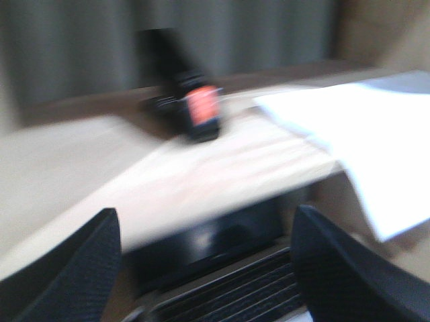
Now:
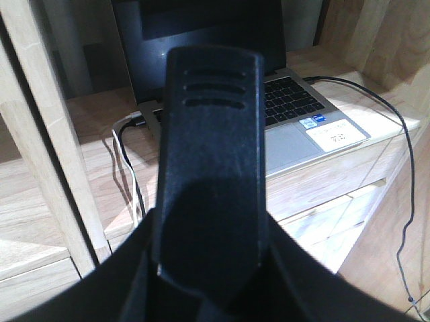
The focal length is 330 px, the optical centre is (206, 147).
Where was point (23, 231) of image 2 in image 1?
out of view
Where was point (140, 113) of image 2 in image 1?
[142, 310]
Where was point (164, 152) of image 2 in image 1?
moved
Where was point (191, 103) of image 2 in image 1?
moved
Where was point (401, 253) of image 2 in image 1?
out of view
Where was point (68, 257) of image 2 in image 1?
out of view
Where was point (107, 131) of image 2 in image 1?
out of view
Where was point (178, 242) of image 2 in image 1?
moved
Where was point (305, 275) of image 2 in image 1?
on the gripper
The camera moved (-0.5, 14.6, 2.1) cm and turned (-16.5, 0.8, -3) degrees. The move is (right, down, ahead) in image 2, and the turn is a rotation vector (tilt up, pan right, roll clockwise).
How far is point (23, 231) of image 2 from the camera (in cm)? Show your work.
In image 1: out of view, so can't triangulate
Depth ≈ 39.1 cm
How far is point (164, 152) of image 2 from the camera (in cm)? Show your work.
In image 1: it moved, so can't triangulate
Depth ≈ 9.5 cm
